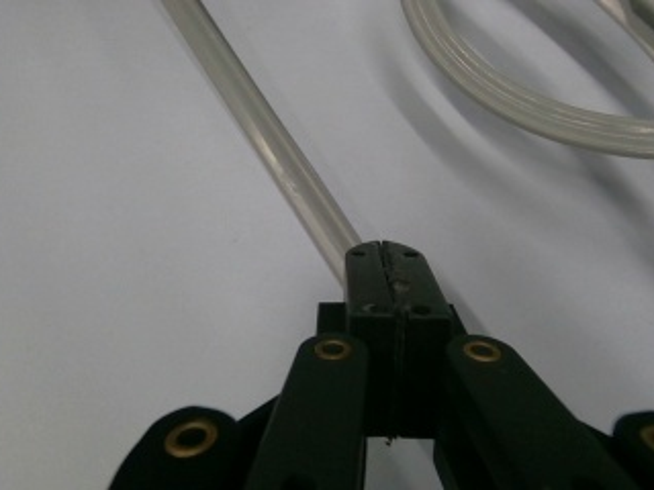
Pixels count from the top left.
So how far is the bottom bar at (262, 131) from the surface at (422, 92)?
A. 5.2cm
B. 9.7cm
=> A
Compute the depth of the surface at (403, 43) in camera coordinates.
A. 7.3cm
B. 14.8cm
=> B
How far away from the viewer does the bottom bar at (262, 131) sit?
A. 21.6cm
B. 13.4cm
C. 8.3cm
D. 34.9cm
=> B
Find the depth of the surface at (70, 192).
A. 14.3cm
B. 30.2cm
=> A
camera to the surface at (469, 393) distance pls
A. 6.0cm
B. 11.9cm
=> A
